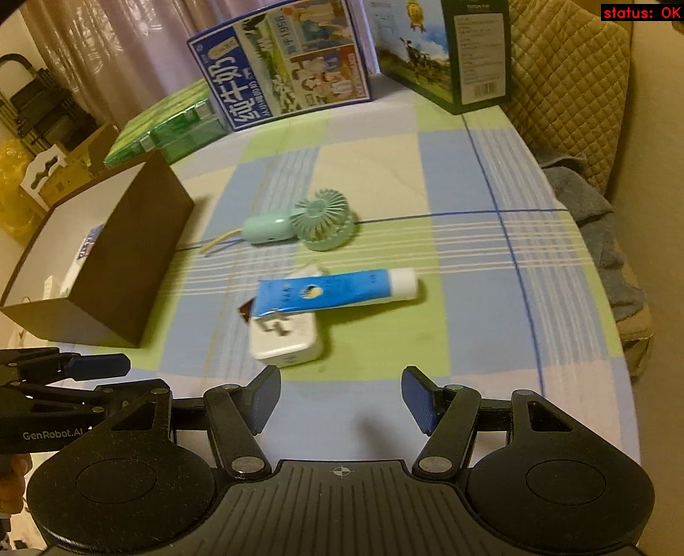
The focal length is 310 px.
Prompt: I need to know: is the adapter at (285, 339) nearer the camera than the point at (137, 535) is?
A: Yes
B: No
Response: B

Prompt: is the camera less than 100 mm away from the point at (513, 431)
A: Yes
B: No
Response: A

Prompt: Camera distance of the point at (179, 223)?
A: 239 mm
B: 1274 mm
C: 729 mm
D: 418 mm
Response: D

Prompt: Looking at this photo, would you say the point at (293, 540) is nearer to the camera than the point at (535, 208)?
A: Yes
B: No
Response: A

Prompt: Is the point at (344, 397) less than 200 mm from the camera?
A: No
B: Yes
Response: A

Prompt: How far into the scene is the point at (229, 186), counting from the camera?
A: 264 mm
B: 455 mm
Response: B

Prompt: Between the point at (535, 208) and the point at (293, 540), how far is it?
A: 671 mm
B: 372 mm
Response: B

